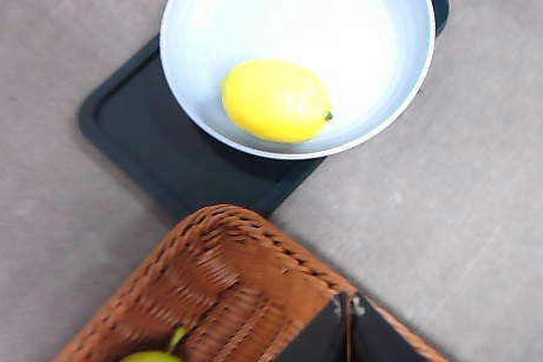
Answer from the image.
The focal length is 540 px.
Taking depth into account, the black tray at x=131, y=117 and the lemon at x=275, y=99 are 13 cm apart.
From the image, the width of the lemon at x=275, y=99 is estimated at 7 cm.
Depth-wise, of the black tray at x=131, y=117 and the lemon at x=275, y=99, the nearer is the lemon.
